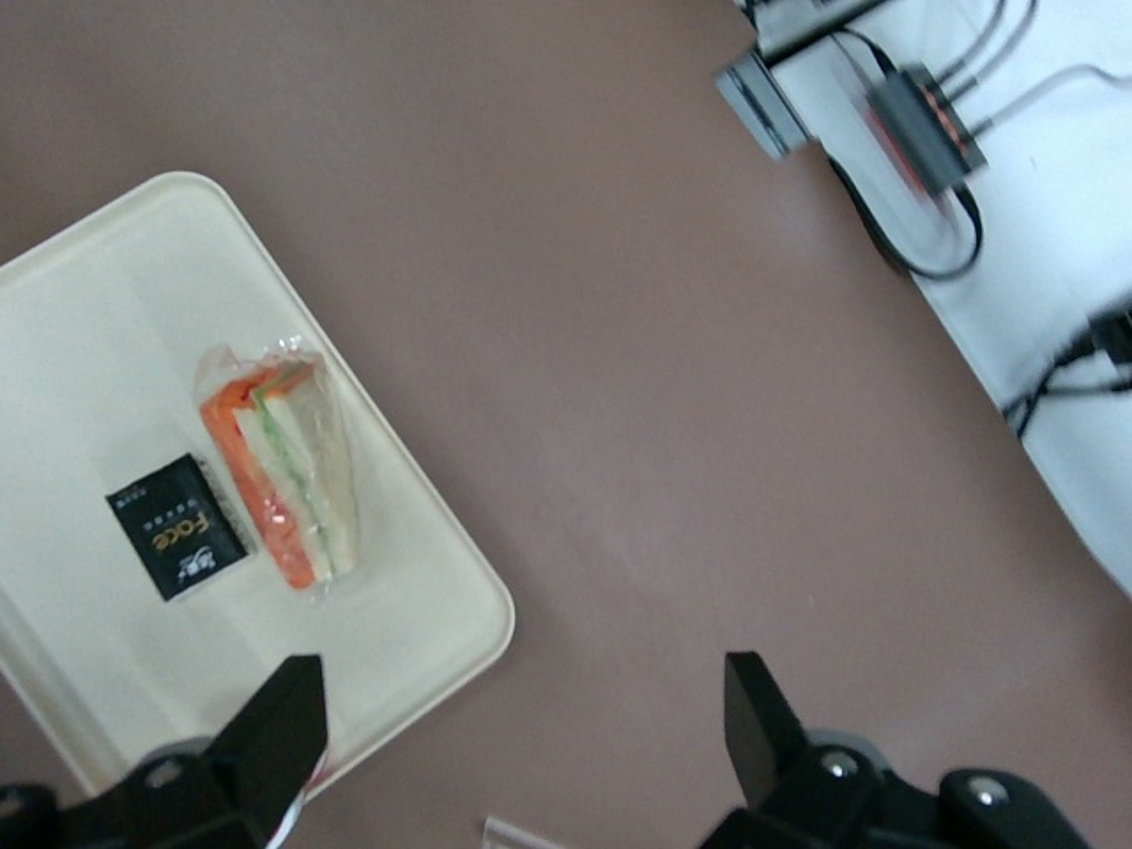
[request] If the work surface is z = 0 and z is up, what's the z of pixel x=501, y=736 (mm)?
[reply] roughly 0 mm
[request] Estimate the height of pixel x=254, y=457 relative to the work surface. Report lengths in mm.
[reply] roughly 93 mm
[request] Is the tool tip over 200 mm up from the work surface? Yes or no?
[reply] yes
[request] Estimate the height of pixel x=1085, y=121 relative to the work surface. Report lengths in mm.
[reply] roughly 17 mm
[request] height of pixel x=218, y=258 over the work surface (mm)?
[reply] roughly 0 mm
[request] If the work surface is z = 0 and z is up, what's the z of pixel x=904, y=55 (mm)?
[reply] roughly 17 mm
